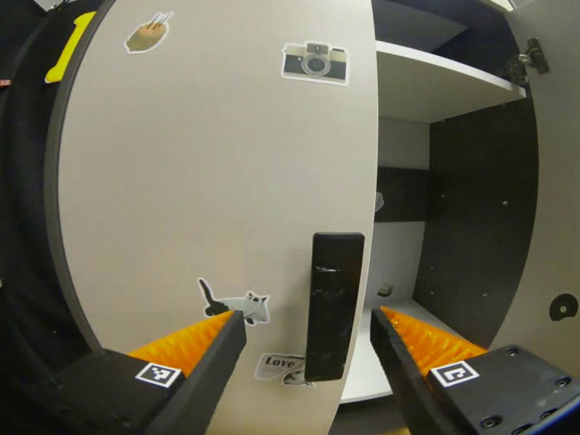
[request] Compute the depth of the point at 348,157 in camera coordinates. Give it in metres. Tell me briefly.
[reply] Looking through the camera, the point at 348,157 is about 0.169 m away.
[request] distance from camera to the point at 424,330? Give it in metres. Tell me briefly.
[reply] The point at 424,330 is at a depth of 0.109 m.
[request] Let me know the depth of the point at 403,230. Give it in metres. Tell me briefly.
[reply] The z-distance from the camera to the point at 403,230 is 0.494 m.
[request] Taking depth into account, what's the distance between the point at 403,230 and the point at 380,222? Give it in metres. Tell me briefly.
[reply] A string stretched from the point at 403,230 to the point at 380,222 would measure 0.056 m.
